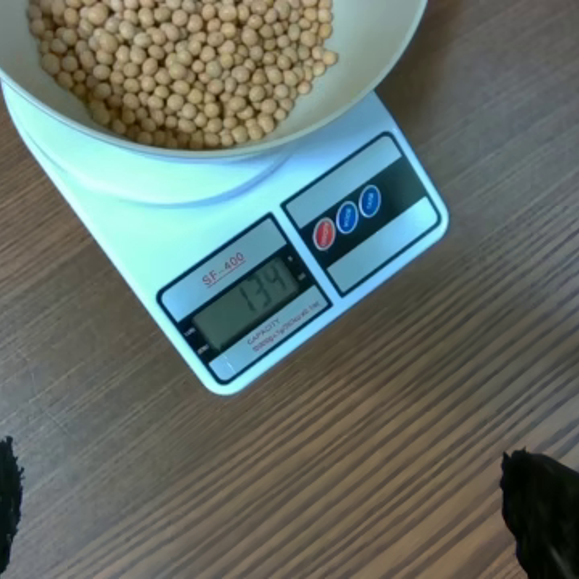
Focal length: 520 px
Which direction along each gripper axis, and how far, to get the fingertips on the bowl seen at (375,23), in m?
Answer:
right by 0.041 / up by 0.077 / forward by 0.165
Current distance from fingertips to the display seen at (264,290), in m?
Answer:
0.161
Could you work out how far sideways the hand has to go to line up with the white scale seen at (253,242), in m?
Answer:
left by 0.009
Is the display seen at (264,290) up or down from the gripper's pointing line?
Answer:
down
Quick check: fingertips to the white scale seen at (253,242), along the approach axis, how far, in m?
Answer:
0.162
